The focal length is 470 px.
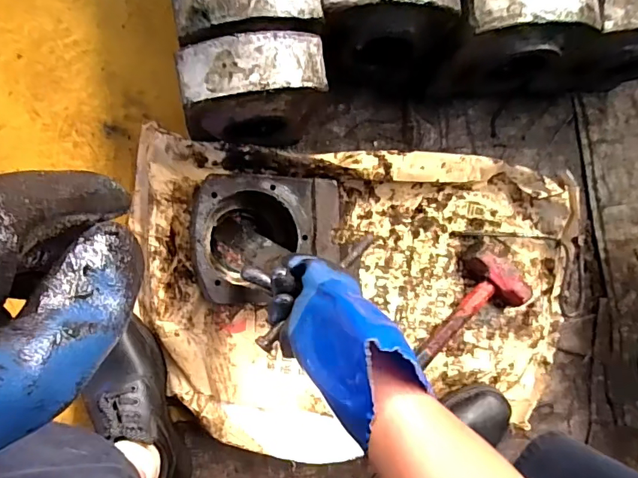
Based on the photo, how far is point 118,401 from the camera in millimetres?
524

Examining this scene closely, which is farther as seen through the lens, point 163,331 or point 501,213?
point 501,213

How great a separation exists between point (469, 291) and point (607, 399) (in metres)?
0.279

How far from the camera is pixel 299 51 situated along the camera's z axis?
508 mm

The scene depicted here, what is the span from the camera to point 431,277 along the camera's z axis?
0.698 m

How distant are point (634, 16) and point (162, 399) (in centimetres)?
72.2

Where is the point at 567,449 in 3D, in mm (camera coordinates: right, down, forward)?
(261, 226, 502)

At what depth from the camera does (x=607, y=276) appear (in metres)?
0.751

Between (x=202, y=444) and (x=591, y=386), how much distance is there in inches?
23.37

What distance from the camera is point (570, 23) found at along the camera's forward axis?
1.894ft

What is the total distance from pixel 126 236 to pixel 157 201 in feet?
1.460

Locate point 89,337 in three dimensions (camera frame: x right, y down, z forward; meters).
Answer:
(-0.078, 0.033, 0.148)

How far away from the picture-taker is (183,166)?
602 mm

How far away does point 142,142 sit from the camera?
606mm

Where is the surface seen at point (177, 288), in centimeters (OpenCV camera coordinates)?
(-18.8, 6.7, 59.7)

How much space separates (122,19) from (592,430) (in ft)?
2.946

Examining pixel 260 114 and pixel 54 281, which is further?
pixel 260 114

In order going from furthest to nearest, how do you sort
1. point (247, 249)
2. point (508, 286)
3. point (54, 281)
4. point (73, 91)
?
point (508, 286) > point (73, 91) > point (247, 249) > point (54, 281)

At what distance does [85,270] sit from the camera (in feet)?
0.514

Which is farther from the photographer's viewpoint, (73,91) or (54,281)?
(73,91)

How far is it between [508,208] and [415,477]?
0.508 meters

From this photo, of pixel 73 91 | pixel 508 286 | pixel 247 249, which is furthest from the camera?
pixel 508 286

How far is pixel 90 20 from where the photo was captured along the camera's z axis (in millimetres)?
614
